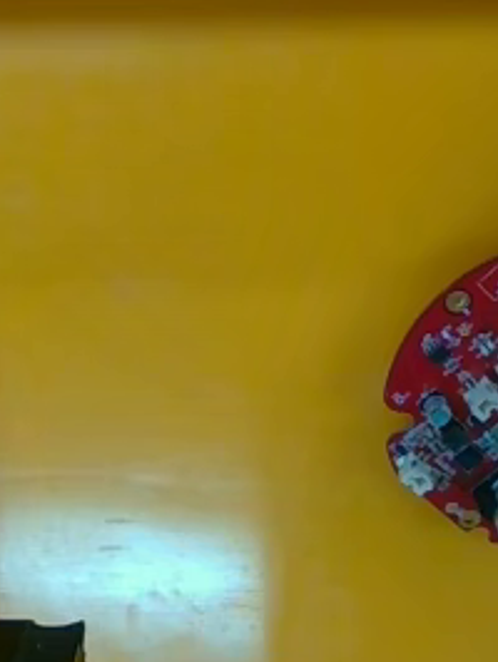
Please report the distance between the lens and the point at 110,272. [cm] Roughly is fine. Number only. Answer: 26
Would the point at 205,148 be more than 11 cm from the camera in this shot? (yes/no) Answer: yes
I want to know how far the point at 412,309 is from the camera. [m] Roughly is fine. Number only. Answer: 0.26
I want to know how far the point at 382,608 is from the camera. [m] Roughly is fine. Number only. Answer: 0.30
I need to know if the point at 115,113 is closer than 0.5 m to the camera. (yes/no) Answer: yes
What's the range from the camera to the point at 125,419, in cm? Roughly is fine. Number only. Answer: 28
